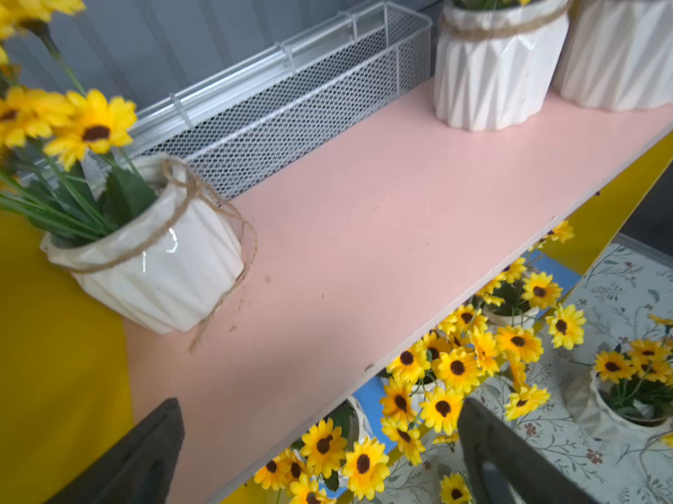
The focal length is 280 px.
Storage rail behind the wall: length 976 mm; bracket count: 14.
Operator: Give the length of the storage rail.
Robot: 976 mm
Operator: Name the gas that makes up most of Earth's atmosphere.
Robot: Nitrogen makes up most of Earth's atmosphere.
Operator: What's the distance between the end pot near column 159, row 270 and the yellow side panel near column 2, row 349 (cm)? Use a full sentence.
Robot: Measured in 3D, the distance from the end pot near column 159, row 270 to the yellow side panel near column 2, row 349 is 6.5 cm.
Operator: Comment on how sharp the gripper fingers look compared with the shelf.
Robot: The fingers are blurrier than the shelf.
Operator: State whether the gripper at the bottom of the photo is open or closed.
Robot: The gripper is open, with its two dark fingers spread well apart.
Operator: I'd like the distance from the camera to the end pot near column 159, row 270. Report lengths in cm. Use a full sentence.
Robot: The range from the camera to the end pot near column 159, row 270 is 15.2 cm.
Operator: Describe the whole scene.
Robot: A pink shelf with yellow sides holds white ridged pots tied with twine and a white wire mesh basket along the back. Below it are more pots of yellow flowers with dark centres, near a pale surface with a leafy floral pattern. Two dark gripper fingers reach in from the bottom edge.
